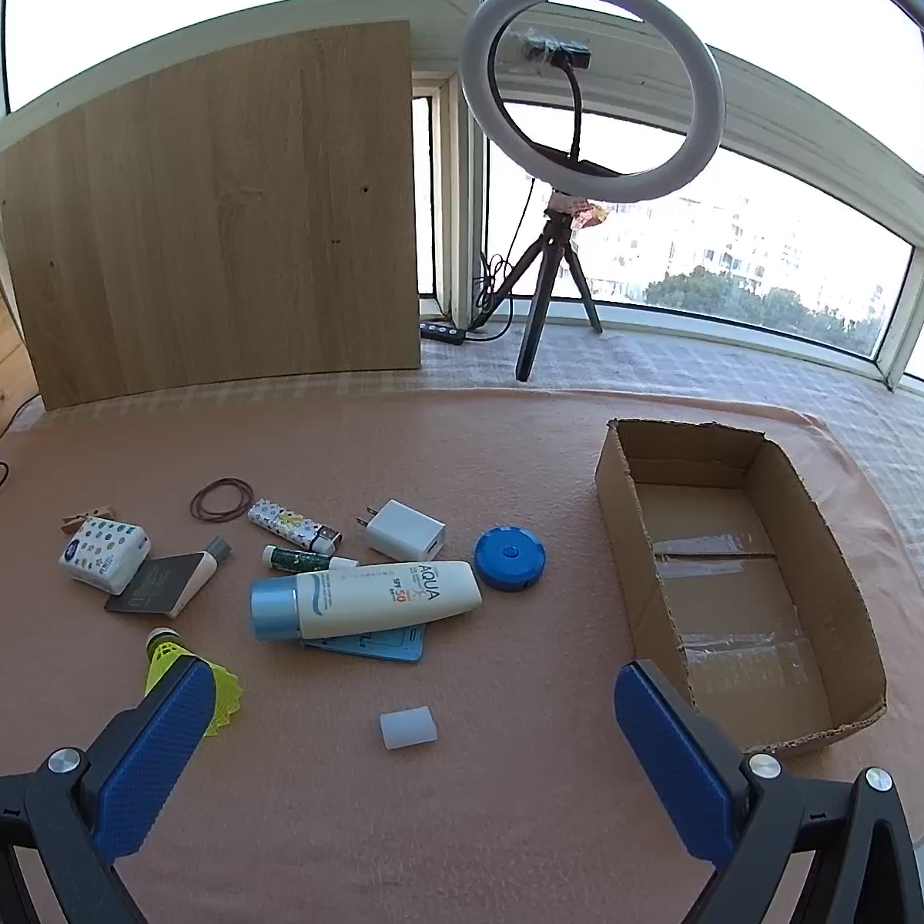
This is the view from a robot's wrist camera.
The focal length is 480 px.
Is the sunscreen tube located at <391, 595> over 7 cm wide? True or false?
false

Pick the cardboard box located at <741, 595> as your reference: is the sunscreen tube to the left or to the right in the frame?
left

